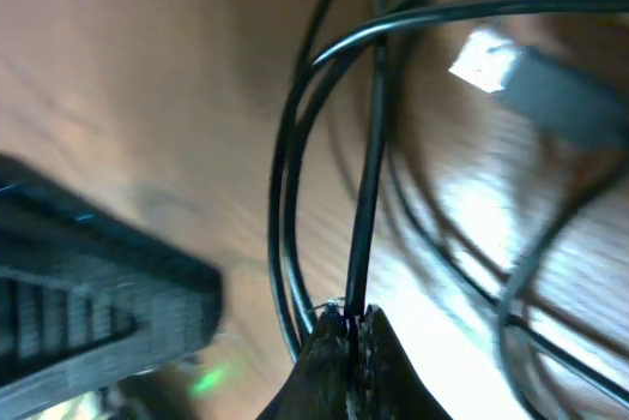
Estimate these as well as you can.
Input: What would the metal-ended plug measure tip to tip? A rough figure will do. Reply in plain English. (Use 'none' if it's out of view.)
Output: 5 centimeters, roughly.
